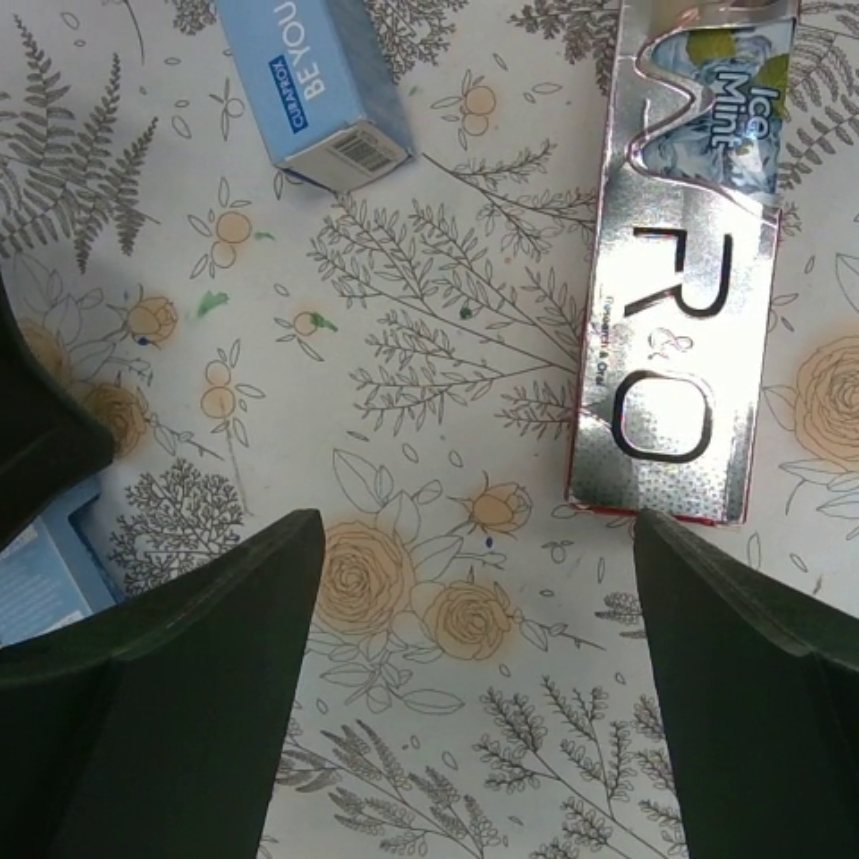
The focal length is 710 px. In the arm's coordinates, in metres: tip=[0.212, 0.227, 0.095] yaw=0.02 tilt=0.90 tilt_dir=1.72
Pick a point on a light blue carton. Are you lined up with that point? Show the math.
Light blue carton: at (321, 88)
Where the gripper would land if it went straight down: (519, 499)
Offset right in the image ~ -0.051 m
Offset up in the image ~ 0.118 m
Image right, in the arm's axes = (cos(yaw), sin(yaw)) = (cos(0.02), sin(0.02)) = (1.000, 0.020)
Image up, in the arm's axes = (-sin(yaw), cos(yaw)) = (-0.020, 1.000)
Move = offset right * image right + offset up * image up = -0.051 * (1.000, 0.020) + 0.118 * (-0.020, 1.000) = (-0.053, 0.117) m
Goal = tip + move = (0.212, 0.227) + (-0.053, 0.117) = (0.159, 0.344) m
Length of the move = sqrt((-0.053)**2 + 0.117**2) = 0.128 m
Lined up (within 0.02 m)? 0.128 >= 0.02, so no
